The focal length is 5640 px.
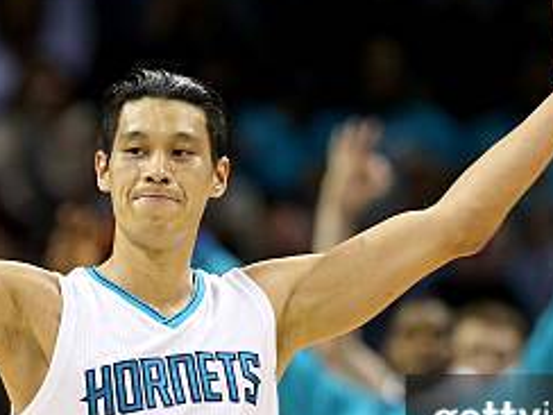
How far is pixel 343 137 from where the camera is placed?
1802 cm

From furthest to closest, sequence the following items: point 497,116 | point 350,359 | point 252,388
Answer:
1. point 497,116
2. point 350,359
3. point 252,388

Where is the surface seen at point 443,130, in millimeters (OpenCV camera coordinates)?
(922, -427, 31260)

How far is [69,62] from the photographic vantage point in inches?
1256

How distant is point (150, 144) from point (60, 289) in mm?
376

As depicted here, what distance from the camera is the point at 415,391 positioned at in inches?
767

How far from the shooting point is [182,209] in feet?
40.5

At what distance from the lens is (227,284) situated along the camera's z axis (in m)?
12.8

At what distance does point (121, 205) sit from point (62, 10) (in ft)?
64.9

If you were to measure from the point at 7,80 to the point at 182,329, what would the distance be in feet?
64.1

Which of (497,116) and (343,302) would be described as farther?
(497,116)

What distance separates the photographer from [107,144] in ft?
41.3

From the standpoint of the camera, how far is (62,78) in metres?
30.9

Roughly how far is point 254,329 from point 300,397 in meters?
8.39

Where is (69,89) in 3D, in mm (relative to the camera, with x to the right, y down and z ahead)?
(-1142, -649, 31109)

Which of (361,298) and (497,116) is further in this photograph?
(497,116)

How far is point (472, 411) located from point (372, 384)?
108 inches

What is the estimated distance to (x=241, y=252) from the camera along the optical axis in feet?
94.1

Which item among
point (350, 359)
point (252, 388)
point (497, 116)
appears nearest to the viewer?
point (252, 388)

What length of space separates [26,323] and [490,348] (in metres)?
8.16

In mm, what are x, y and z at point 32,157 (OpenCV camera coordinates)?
(-1315, -269, 30462)

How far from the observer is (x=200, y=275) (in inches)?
505
